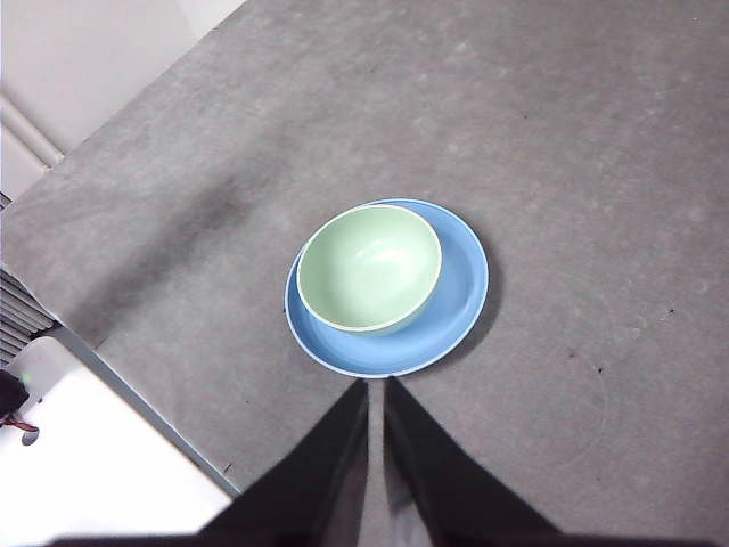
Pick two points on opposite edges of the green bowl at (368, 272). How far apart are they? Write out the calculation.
Real size ≈ 13.1 cm
Edge pixels: (303, 251), (435, 284)
Size in pixels = sqrt((435 - 303)^2 + (284 - 251)^2) = 136 px
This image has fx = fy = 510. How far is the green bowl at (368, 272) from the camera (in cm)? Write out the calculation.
Depth = focal length * real size / size in pixels = 510 * 13.1 / 136 = 49.1 cm
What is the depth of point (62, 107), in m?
1.268
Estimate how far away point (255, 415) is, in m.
0.478
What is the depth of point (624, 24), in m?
0.639
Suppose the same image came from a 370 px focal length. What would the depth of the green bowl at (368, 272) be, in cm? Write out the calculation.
Depth = focal length * real size / size in pixels = 370 * 13.1 / 136 = 35.6 cm
